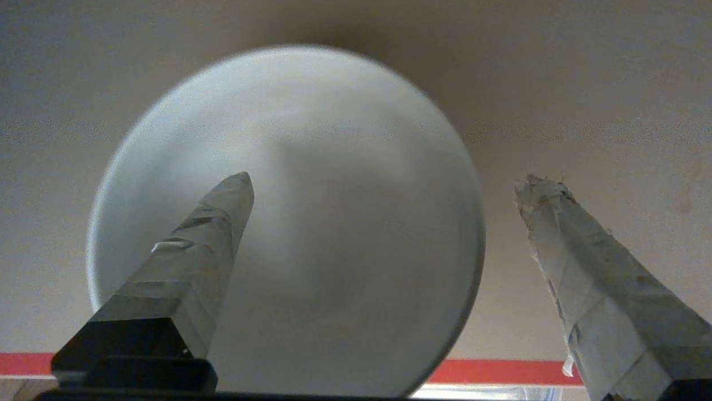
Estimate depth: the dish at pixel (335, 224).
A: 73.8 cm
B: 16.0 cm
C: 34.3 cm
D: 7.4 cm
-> B: 16.0 cm
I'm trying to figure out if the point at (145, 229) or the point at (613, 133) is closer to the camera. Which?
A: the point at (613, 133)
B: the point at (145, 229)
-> B: the point at (145, 229)
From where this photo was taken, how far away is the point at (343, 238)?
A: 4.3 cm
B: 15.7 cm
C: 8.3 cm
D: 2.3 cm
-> B: 15.7 cm
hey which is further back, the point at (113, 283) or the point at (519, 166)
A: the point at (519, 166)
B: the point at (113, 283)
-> A: the point at (519, 166)
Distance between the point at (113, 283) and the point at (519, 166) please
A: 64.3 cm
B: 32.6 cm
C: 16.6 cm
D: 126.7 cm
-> C: 16.6 cm
